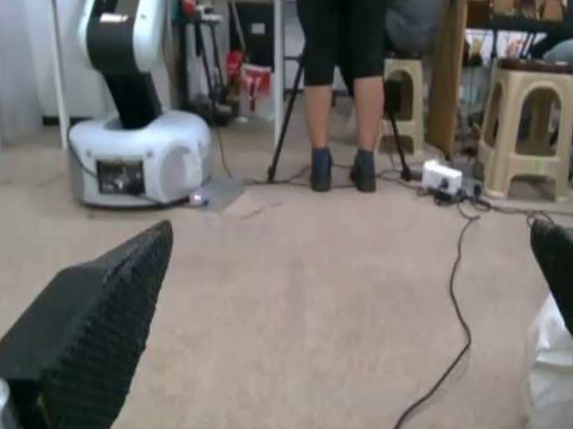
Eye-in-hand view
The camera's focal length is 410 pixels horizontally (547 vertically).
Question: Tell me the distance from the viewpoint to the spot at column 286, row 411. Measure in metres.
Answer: 0.78 m

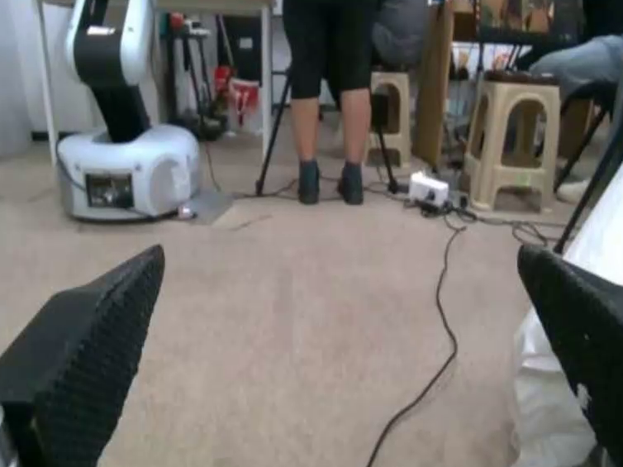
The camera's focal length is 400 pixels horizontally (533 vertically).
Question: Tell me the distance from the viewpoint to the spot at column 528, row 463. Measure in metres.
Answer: 0.67 m

